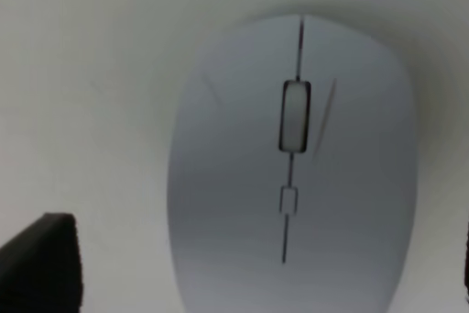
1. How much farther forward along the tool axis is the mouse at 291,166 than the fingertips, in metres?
0.013m.
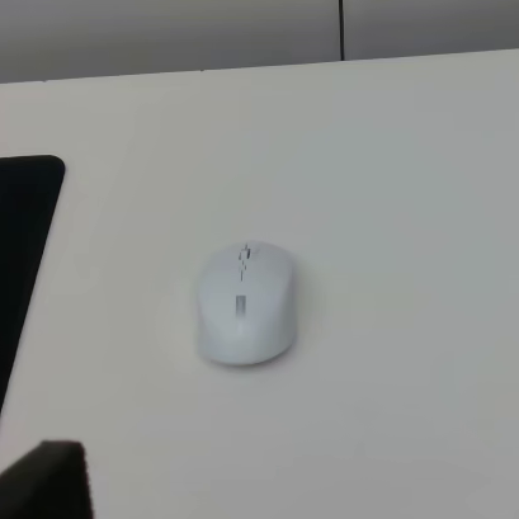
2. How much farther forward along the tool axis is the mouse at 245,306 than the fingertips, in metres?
0.321m.
